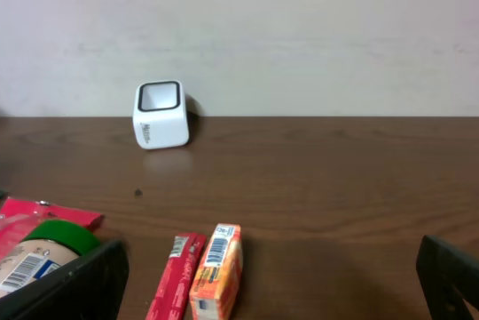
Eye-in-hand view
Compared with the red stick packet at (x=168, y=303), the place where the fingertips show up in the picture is higher.
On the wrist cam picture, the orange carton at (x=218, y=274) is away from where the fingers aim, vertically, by 10.3 cm down.
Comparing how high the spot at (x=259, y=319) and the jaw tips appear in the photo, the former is lower.
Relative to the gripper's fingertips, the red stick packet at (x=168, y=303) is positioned 8.6 cm left, 14.6 cm down and 10.1 cm forward.
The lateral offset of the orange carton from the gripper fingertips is 3.9 cm left.
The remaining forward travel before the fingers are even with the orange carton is 9.4 cm.
